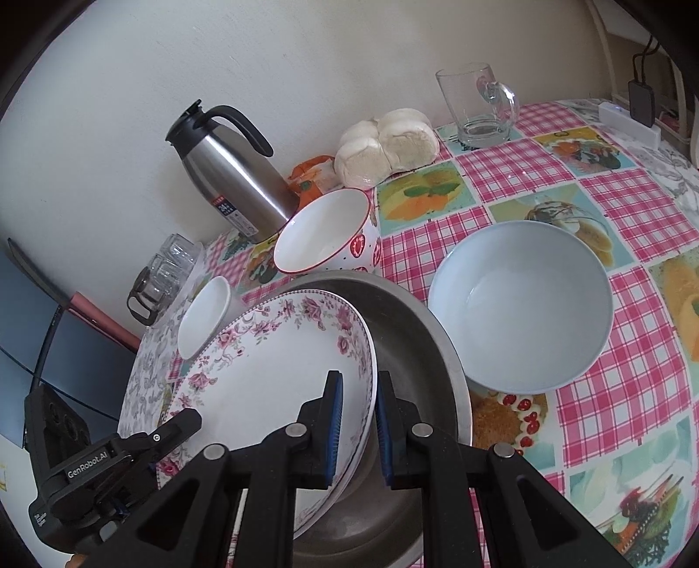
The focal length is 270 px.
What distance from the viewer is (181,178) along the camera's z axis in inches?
19.64

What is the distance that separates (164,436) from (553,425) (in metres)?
0.252

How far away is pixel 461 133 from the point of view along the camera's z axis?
0.306 meters

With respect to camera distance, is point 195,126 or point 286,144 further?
point 286,144

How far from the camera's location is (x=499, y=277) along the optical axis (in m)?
0.166

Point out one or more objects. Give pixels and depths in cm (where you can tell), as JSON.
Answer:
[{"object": "round metal basin", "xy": [415, 344], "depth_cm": 15.5}, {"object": "strawberry-pattern bowl", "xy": [323, 231], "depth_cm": 30.3}, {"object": "pale blue bowl", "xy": [519, 306], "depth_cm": 15.3}, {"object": "glass mug", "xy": [478, 104]}, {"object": "white bowl", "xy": [202, 323], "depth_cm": 33.9}, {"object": "steel thermos jug", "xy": [231, 184], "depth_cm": 36.2}]

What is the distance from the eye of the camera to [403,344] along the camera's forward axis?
0.166m

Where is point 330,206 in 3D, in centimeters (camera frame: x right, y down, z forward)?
(-2.8, -11.4, 28.6)

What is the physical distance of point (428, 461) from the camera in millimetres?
64

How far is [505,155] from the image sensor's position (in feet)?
0.858

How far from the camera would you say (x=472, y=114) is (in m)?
0.268

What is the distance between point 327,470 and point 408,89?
53.6 centimetres

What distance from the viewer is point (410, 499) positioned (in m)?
0.120

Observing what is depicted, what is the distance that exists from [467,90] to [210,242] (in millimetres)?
680

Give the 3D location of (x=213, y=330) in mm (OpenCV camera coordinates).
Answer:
(-150, 24, 259)

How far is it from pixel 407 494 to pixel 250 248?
463 millimetres

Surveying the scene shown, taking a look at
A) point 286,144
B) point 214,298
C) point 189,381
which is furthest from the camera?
point 286,144
